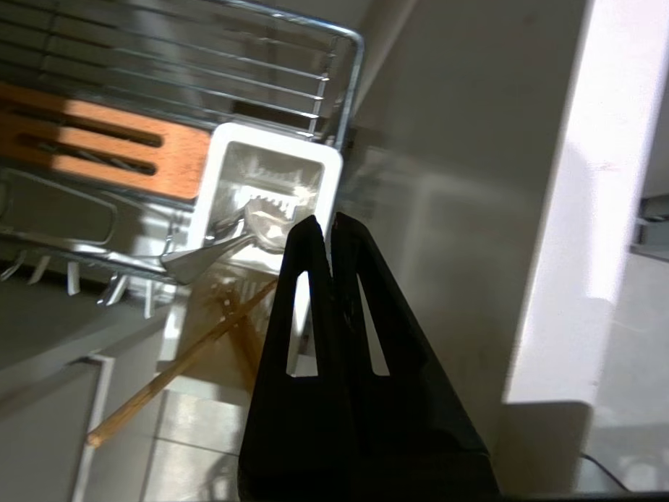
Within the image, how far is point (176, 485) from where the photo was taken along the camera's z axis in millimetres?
861

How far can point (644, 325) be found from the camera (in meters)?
0.94

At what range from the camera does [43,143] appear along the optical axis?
0.964 ft

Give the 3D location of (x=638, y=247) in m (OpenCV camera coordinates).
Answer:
(0.569, -0.006, 0.940)

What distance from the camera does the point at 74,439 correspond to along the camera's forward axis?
1.340 feet

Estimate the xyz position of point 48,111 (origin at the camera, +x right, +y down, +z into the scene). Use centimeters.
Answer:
(-18.9, -9.2, 29.2)

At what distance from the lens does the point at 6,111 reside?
290 millimetres

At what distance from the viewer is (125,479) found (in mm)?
620

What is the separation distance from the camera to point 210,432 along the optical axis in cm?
86.9

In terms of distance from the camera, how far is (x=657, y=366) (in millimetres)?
940

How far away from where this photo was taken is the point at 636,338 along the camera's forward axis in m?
0.94
